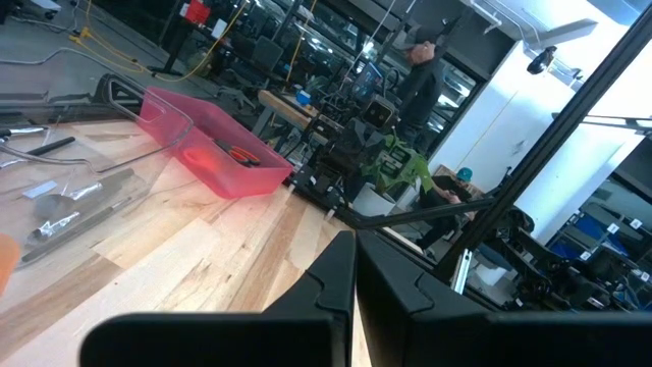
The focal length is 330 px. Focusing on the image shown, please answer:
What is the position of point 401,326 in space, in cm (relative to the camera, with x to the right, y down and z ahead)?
(1.4, 2.6, 6.1)

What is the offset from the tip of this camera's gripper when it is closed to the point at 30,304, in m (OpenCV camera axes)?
(-0.225, 0.066, 0.125)

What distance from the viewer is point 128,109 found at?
57.8 centimetres

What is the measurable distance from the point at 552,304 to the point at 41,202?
977 mm

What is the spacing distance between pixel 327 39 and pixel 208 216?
398.1 centimetres

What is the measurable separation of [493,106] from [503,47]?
30.81 inches

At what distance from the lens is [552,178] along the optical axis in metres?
3.470

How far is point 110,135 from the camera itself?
50.2cm

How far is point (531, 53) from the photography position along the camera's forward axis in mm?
3669

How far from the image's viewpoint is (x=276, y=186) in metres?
0.670

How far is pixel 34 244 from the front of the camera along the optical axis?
273mm

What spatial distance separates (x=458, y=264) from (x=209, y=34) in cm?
376.8

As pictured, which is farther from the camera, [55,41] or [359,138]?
[55,41]

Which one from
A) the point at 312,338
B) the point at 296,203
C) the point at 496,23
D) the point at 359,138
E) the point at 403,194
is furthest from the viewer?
the point at 496,23

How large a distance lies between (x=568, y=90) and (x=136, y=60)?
4907mm

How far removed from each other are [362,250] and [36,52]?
12.269ft

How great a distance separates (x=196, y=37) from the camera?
389.2cm

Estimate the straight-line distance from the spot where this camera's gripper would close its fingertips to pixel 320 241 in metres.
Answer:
0.511

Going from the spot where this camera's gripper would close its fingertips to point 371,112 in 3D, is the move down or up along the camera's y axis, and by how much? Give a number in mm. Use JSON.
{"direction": "up", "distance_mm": 163}

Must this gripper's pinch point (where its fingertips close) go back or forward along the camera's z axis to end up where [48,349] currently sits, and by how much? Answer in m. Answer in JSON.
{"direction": "forward", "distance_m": 0.108}

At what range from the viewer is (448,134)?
398.9 centimetres

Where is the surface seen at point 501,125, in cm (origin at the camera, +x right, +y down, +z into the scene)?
(199.8, -69.3, 378.7)

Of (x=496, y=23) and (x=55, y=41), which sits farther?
(x=496, y=23)

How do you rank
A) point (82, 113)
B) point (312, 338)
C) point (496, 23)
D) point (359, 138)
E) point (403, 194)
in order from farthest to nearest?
point (496, 23), point (403, 194), point (359, 138), point (82, 113), point (312, 338)

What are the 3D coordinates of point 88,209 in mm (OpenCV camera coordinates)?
(-246, 24, 334)

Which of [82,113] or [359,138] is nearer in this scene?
[82,113]

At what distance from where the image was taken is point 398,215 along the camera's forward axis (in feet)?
2.540
